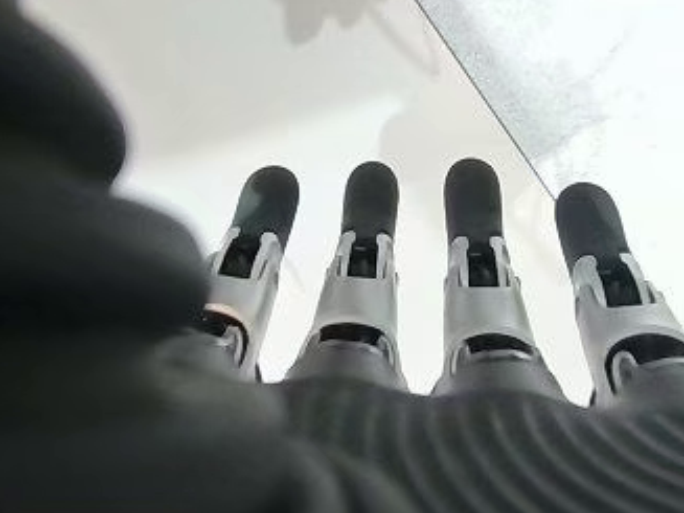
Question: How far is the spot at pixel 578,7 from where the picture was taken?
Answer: 0.479 meters.

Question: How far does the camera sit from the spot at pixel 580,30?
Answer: 0.486 meters.

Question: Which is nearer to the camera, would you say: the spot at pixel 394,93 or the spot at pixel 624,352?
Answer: The spot at pixel 624,352.

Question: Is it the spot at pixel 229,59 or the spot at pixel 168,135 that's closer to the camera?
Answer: The spot at pixel 168,135.

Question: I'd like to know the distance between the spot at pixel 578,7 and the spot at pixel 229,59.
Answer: 0.364 meters.

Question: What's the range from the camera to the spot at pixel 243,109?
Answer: 0.228 meters.

